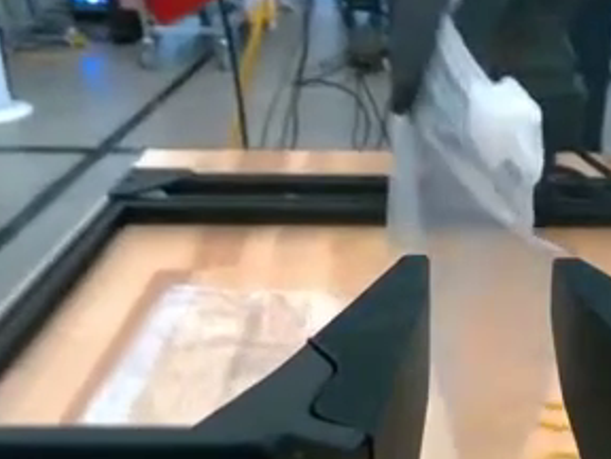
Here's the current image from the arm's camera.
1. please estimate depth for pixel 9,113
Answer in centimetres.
323.7 cm
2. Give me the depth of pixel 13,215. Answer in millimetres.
2363 mm
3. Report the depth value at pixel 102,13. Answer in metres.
4.070 m
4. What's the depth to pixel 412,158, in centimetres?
16.1 cm
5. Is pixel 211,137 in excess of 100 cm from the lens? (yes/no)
yes
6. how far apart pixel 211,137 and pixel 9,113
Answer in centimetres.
95.6 cm
